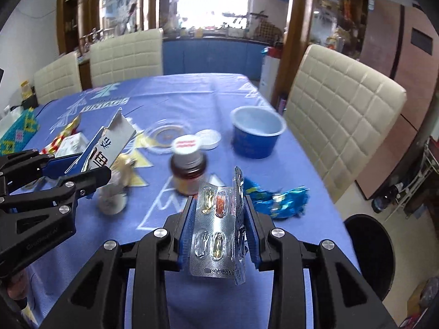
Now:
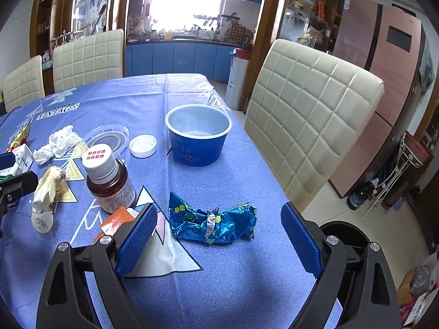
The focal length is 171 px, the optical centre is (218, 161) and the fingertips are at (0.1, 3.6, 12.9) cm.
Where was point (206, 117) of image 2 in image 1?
[261, 117]
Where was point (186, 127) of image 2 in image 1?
[245, 125]
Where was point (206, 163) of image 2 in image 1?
[264, 156]
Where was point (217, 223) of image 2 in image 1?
[282, 200]
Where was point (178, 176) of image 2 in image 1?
[242, 166]
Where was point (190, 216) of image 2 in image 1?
[258, 195]
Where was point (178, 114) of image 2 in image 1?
[239, 113]
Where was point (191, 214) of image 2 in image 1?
[260, 194]
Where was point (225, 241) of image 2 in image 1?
[283, 216]
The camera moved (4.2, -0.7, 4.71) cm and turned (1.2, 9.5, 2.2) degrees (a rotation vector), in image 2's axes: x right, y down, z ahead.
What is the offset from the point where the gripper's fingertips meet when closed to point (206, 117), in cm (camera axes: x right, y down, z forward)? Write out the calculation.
Match in image 1: (261, 117)
Lens distortion: too large to triangulate
Depth ≈ 24.6 cm
Right of the camera ≈ -1.8 cm
Down from the camera ≈ -6.5 cm
Offset = (right, down, depth) − fingertips = (-1.8, -6.5, 24.6) − (0.1, 3.6, 12.9) = (-1.9, -10.1, 11.7) cm
Between the fingers? no
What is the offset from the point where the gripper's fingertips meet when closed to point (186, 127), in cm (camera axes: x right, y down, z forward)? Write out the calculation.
Match in image 1: (245, 125)
Lens distortion: too large to triangulate
Depth ≈ 25.1 cm
Right of the camera ≈ -4.9 cm
Down from the camera ≈ -5.1 cm
Offset = (right, down, depth) − fingertips = (-4.9, -5.1, 25.1) − (0.1, 3.6, 12.9) = (-5.0, -8.7, 12.2) cm
Between the fingers? no
